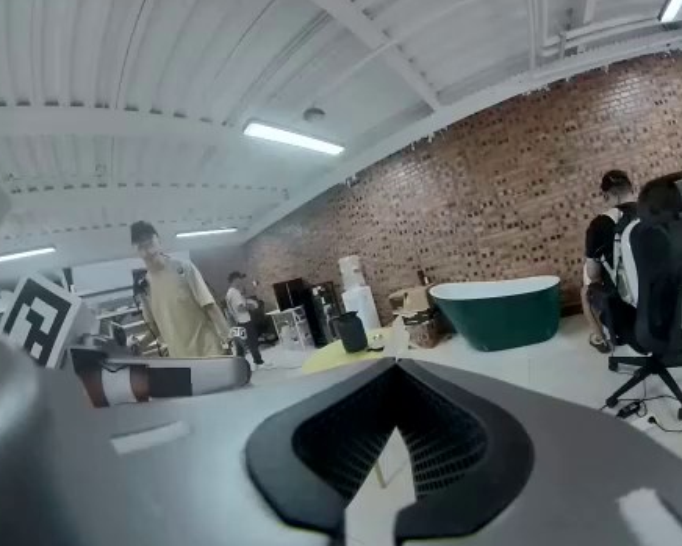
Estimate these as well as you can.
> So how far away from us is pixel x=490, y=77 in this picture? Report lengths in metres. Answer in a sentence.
Along the camera's viewing axis, pixel x=490, y=77 is 1.757 m out.
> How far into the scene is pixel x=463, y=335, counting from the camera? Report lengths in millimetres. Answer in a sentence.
Measured from the camera, pixel x=463, y=335 is 2134 mm away.
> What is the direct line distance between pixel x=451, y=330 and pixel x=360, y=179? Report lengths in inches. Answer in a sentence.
Pixel x=360, y=179 lies at a distance from pixel x=451, y=330 of about 95.2 in.
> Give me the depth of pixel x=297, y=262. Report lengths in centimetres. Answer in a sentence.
Pixel x=297, y=262 lies at roughly 457.3 cm from the camera.
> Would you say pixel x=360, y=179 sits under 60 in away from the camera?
nope
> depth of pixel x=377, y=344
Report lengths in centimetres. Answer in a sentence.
The range from the camera to pixel x=377, y=344 is 112.6 cm.
